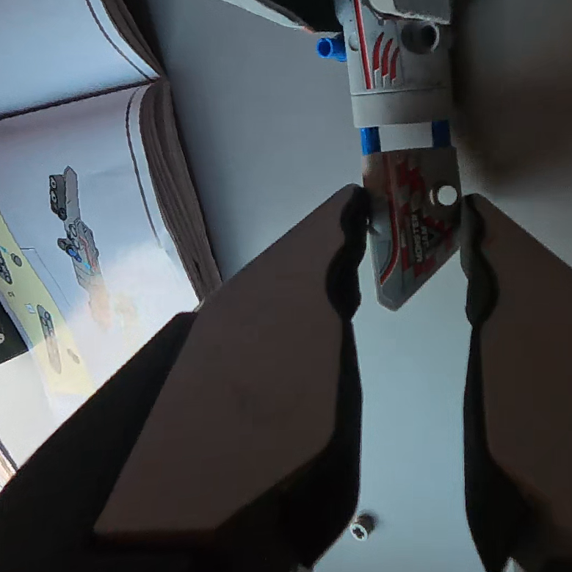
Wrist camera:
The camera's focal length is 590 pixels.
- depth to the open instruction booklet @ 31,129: 0.232 m
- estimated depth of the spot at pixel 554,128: 0.129 m
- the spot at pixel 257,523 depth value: 0.069 m
